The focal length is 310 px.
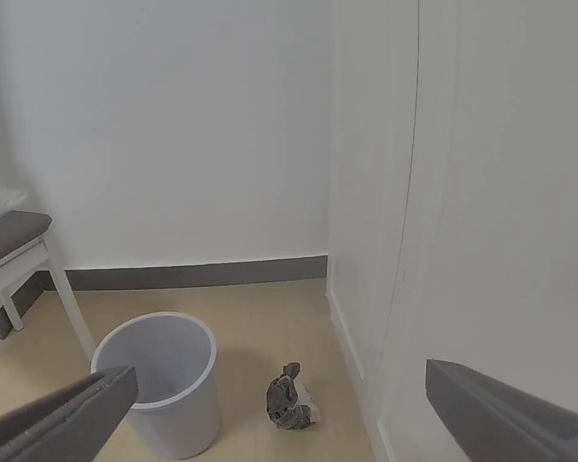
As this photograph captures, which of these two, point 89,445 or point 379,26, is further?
point 379,26

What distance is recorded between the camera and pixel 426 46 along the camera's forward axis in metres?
0.28

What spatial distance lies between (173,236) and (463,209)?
902mm

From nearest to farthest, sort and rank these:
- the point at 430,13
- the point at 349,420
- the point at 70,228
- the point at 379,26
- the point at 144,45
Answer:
the point at 430,13 < the point at 379,26 < the point at 349,420 < the point at 144,45 < the point at 70,228

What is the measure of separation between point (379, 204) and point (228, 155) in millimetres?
572

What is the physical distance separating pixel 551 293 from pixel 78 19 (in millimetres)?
1100

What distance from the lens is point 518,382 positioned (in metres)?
0.19

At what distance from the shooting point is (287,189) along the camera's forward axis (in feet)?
3.17

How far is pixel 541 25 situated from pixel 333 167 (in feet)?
1.86

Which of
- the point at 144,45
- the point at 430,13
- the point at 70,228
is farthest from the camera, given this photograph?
the point at 70,228

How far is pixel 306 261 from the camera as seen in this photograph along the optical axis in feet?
3.57

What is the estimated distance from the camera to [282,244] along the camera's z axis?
3.445ft

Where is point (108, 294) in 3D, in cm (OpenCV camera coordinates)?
(-64.9, 23.7, 102.7)

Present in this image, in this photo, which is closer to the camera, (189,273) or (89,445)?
(89,445)

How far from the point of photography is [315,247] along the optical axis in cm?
107.0

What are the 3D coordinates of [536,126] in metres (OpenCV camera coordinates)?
(0.165, -0.066, 0.169)

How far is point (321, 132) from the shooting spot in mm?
899

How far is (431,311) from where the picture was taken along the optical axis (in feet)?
1.06

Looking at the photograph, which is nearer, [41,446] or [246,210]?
[41,446]

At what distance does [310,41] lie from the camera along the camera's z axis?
0.78 m

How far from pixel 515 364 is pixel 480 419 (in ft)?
0.60

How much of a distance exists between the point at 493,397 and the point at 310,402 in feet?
2.09

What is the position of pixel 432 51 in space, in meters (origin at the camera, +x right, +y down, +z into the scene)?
(0.144, -0.176, 0.269)
